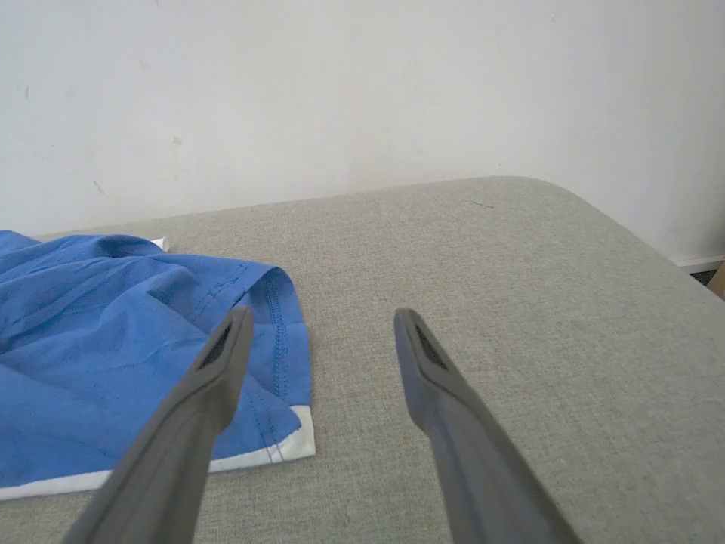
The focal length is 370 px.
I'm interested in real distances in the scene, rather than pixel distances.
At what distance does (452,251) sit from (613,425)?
0.153 metres

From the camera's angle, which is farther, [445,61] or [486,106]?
[486,106]

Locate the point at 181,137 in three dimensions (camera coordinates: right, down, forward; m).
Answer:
(-0.230, -0.170, 0.450)

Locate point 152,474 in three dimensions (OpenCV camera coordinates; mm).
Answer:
(-34, 33, 57)

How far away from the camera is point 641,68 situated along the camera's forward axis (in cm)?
51.0

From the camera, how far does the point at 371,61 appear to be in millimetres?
441

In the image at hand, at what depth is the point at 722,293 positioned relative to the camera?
699 millimetres

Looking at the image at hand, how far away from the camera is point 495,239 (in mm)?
319

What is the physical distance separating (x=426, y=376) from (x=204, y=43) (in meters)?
0.456

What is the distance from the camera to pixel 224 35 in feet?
1.290

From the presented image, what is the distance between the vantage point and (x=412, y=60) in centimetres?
44.9

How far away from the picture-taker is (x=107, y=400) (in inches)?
6.68

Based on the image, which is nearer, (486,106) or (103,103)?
(103,103)

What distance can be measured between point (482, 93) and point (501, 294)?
0.340 meters

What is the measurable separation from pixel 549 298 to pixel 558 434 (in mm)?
102

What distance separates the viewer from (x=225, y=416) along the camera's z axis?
0.081m

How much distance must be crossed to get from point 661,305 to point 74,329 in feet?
1.230

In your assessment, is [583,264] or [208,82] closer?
[583,264]

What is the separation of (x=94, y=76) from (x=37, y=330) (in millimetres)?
334

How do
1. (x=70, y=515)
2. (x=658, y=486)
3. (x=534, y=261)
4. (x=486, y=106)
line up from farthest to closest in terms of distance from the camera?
(x=486, y=106) > (x=534, y=261) > (x=658, y=486) > (x=70, y=515)

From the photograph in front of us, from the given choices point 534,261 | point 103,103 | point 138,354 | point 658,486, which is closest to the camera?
point 658,486

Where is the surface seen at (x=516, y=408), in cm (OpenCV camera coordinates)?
(7.6, 6.8, 19.3)

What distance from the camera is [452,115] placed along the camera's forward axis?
501mm
